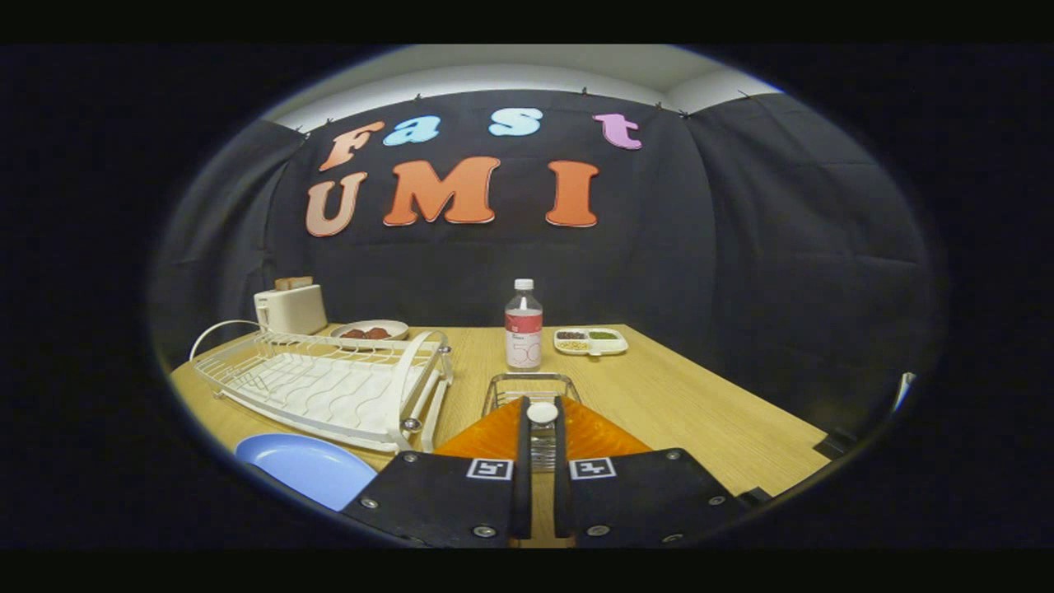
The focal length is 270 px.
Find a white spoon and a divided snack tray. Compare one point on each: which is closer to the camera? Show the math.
White spoon: at (542, 413), depth ≈ 11.6 cm
Divided snack tray: at (589, 340), depth ≈ 58.9 cm
Comparison: 11.6 < 58.9
Answer: white spoon
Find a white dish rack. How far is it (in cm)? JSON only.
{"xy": [329, 383], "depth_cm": 30.9}
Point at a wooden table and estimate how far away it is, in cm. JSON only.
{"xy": [692, 412], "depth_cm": 29.4}
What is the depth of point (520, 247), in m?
0.747
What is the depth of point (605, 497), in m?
0.053
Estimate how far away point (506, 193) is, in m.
0.707
